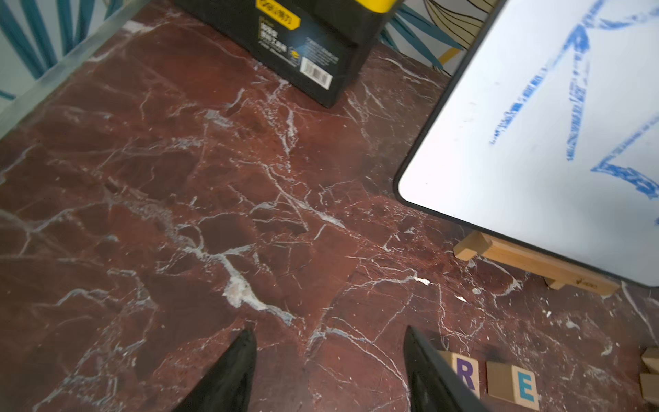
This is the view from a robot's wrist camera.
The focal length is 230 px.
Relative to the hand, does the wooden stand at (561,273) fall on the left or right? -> Relative to the end effector, the wooden stand at (561,273) falls on the right.
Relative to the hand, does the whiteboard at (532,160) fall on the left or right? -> Relative to the end effector, the whiteboard at (532,160) falls on the right.
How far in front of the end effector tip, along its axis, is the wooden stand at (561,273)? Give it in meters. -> Counting only the direction the gripper points, the wooden stand at (561,273) is ahead of the jaw tips by 0.139 m.
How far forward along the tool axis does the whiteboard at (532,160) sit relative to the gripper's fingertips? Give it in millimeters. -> The approach-axis offset between the TCP and the whiteboard at (532,160) is 139 mm.
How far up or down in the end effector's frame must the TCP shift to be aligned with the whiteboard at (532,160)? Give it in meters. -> The up/down offset of the whiteboard at (532,160) from the tool axis, in the gripper frame, is 0.028 m up.
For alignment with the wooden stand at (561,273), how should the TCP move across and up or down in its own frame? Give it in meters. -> The sideways and vertical offset from the gripper's axis to the wooden stand at (561,273) is 0.265 m to the right and 0.096 m down.
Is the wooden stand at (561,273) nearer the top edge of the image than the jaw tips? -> Yes.
